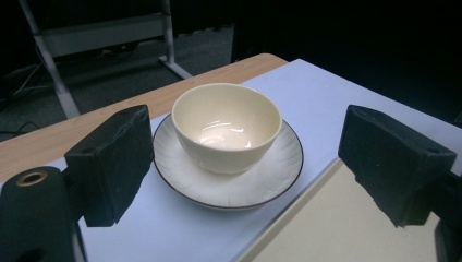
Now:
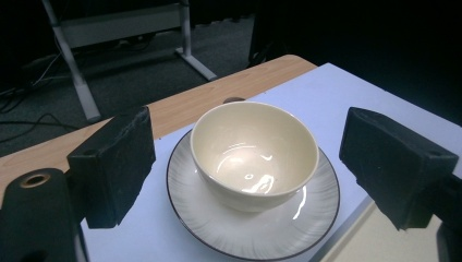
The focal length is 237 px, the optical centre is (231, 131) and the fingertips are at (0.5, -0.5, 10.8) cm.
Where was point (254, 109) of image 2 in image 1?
[227, 89]
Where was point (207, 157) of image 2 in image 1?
[189, 131]
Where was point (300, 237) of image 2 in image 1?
[269, 193]
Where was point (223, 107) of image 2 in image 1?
[201, 88]
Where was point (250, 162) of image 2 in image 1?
[226, 136]
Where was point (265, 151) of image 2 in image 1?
[238, 126]
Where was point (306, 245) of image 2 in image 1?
[272, 197]
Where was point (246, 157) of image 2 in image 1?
[223, 133]
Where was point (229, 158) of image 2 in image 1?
[208, 135]
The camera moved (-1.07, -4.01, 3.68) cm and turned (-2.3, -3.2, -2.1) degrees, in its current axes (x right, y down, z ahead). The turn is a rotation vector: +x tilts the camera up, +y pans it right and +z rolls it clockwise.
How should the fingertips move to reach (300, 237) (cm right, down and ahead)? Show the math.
Match in image 1: (269, 193)
Lens distortion: small
Without the rotation = (269, 193) rotated by (2.3, 3.2, 2.1) degrees = (280, 185)
Disparity in y = 185 - 237 = -52 px
Pixels from centre = 185 - 131 = 54 px
Depth = (focal length * move down - pixels from centre * move ahead) / disparity = (237 * (-4.01) - 54 * 3.68) / (-52) = (-950.37 - 198.72) / (-52) = -1149.09 / (-52) = 22.1 cm
Right of the camera = (x - centre x) * depth / focal length = (300 - 231) * 22.1 / 237 = 6.4 cm
Down from the camera = (y - centre y) * depth / focal length = (237 - 131) * 22.1 / 237 = 9.9 cm
From the fingertips = (right, down, depth) - fingertips = (6.4, 9.9, 22.1) - (0.5, -0.5, 10.8) = (5.9, 10.4, 11.3) cm
Between the fingers? no
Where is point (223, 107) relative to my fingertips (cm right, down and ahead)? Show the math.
Match in image 1: (201, 88)
Lens distortion: small
Without the rotation = (201, 88) rotated by (2.3, 3.2, 2.1) degrees = (216, 78)
Disparity in y = 78 - 107 = -29 px
Pixels from centre = 78 - 131 = -53 px
Depth = (focal length * move down - pixels from centre * move ahead) / disparity = (237 * (-4.01) - (-53) * 3.68) / (-29) = (-950.37 - (-195.04)) / (-29) = -755.33 / (-29) = 26.0 cm
Right of the camera = (x - centre x) * depth / focal length = (223 - 231) * 26.0 / 237 = -0.9 cm
Down from the camera = (y - centre y) * depth / focal length = (107 - 131) * 26.0 / 237 = -2.6 cm
From the fingertips = (right, down, depth) - fingertips = (-0.9, -2.6, 26.0) - (0.5, -0.5, 10.8) = (-1.4, -2.1, 15.2) cm
Between the fingers? no
